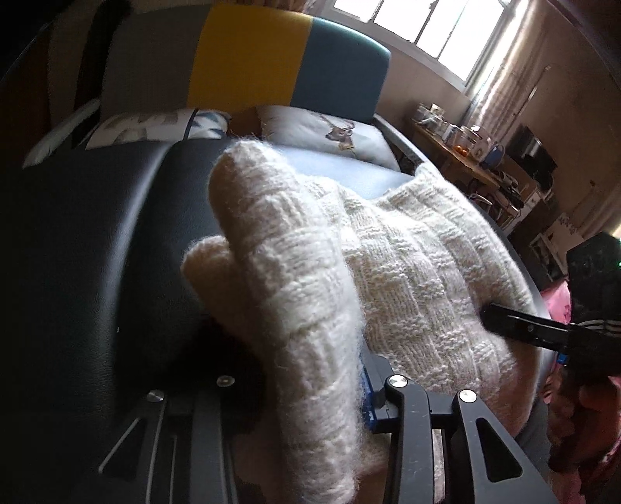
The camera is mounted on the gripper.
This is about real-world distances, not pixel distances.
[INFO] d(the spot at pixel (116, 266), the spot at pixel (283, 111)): 29 inches
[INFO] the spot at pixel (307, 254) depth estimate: 3 inches
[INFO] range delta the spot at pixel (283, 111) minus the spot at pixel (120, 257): 19 inches
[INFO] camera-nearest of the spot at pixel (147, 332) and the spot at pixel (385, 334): The spot at pixel (385, 334)
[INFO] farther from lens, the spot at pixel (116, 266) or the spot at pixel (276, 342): The spot at pixel (116, 266)
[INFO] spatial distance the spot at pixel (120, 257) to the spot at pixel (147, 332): 3 inches
